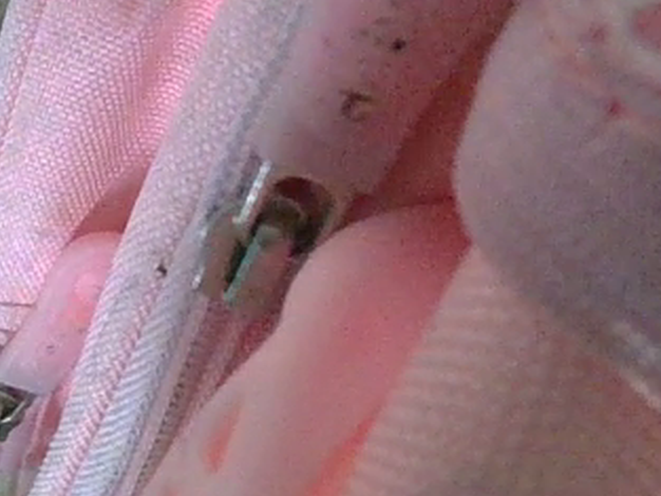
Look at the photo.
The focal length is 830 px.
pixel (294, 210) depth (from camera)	9 cm
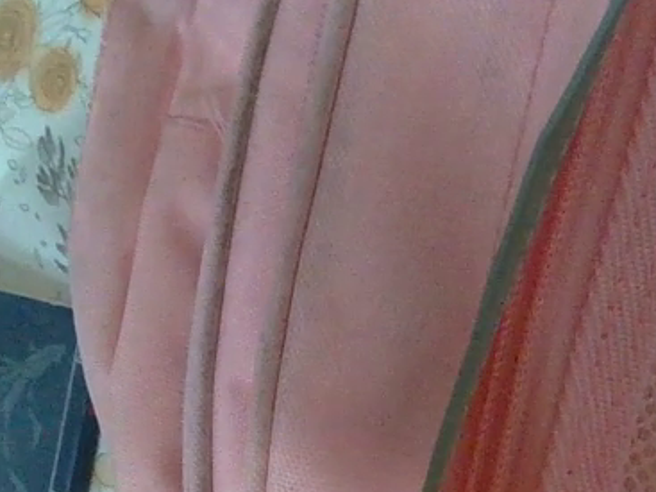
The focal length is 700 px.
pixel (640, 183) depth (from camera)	11 cm
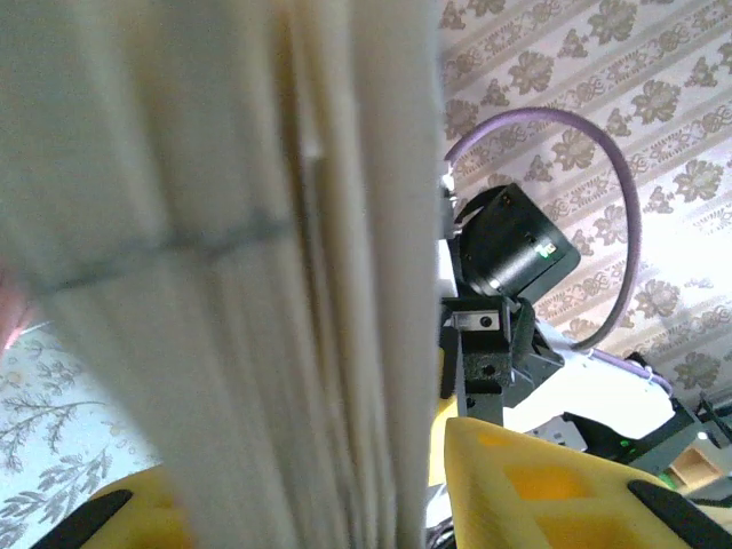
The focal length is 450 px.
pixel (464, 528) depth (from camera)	8 cm
